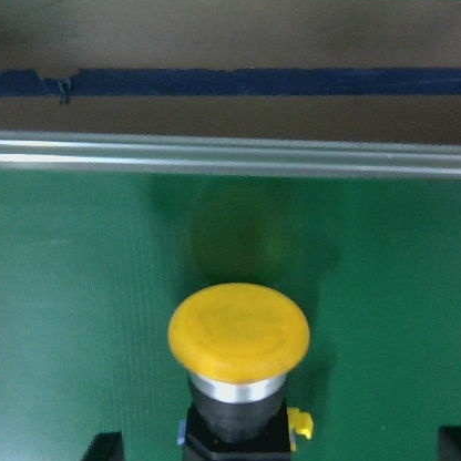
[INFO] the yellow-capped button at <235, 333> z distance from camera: 14 cm.
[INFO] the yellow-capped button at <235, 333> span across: 4 cm.
